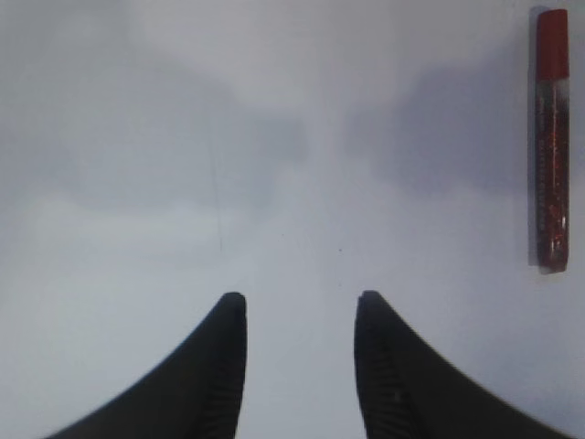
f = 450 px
- sensor-to-spot at pixel (27,121) distance (mm): 217
- sensor-to-spot at pixel (529,383) distance (mm): 247
- sensor-to-spot at pixel (75,328) distance (mm): 231
- sensor-to-spot at pixel (394,68) distance (mm): 222
- sensor-to-spot at pixel (191,128) distance (mm): 220
- sensor-to-spot at pixel (151,272) distance (mm): 229
- measured depth of the spot at pixel (434,285) (mm): 237
